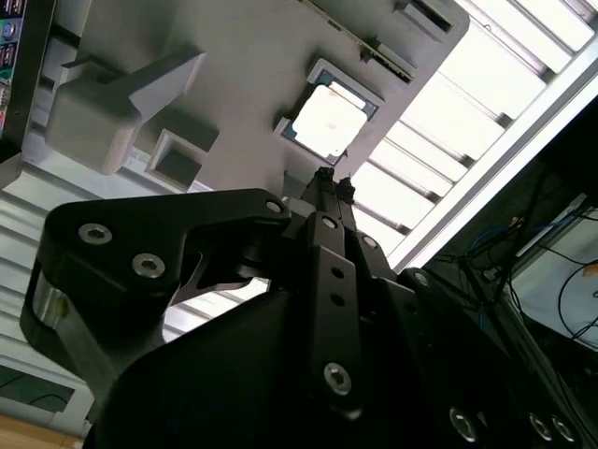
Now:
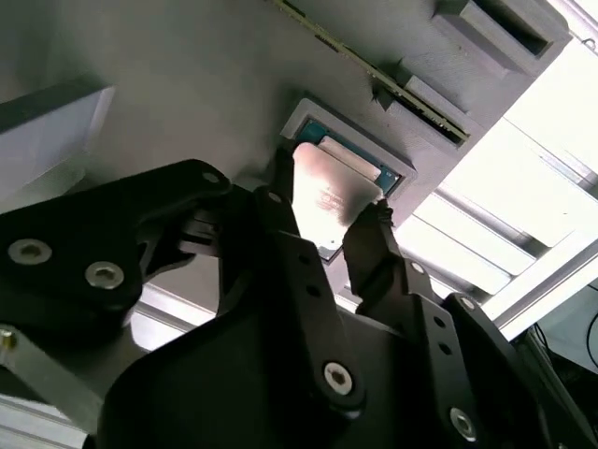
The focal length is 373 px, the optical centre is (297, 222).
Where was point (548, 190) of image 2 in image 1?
[471, 120]
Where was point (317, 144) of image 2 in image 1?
[327, 86]
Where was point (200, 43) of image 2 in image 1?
[260, 25]
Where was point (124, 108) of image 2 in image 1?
[210, 65]
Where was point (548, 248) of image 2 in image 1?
[475, 161]
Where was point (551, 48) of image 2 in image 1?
[454, 28]
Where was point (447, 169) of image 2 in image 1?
[404, 102]
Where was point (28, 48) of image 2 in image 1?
[157, 28]
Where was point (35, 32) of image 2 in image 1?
[163, 18]
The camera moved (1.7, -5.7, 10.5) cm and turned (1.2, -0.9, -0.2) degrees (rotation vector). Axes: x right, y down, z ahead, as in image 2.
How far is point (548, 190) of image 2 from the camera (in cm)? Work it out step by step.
Same point in image 1: (471, 120)
Lens distortion: small
Corrected for the turn = (471, 120) rotated by (-1.2, 0.9, 0.2) degrees = (478, 128)
Parallax in x = 478 − 548 = -70 px
Pixels from centre = 478 − 297 = 181 px
Depth = (focal length × move right − pixels from centre × move ahead) / parallax = (373 × 1.7 − 181 × 10.5) / (-70) = (634.1 − 1900.5) / (-70) = -1266.4 / (-70) = 18.1 cm
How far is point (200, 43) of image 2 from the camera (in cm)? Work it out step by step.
Same point in image 1: (260, 25)
Lens distortion: small
Corrected for the turn = (260, 25) rotated by (-1.2, 0.9, 0.2) degrees = (267, 35)
Parallax in x = 267 − 200 = 67 px
Pixels from centre = 267 − 297 = -30 px
Depth = (focal length × move right − pixels from centre × move ahead) / parallax = (373 × 1.7 − (-30) × 10.5) / 67 = (634.1 − (-315)) / 67 = 949.1 / 67 = 14.2 cm
